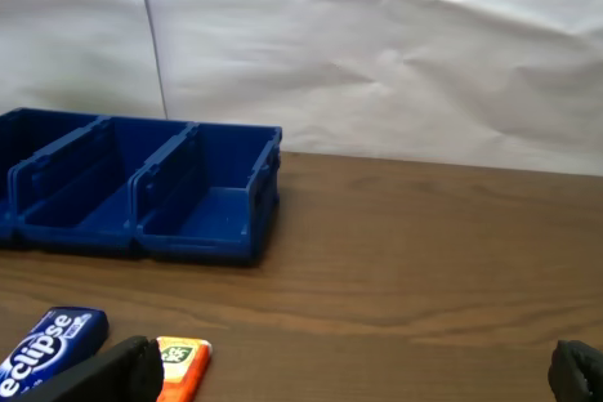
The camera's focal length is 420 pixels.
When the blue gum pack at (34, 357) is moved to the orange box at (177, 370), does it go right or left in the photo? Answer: right
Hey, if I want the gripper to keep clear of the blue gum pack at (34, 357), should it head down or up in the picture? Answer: up
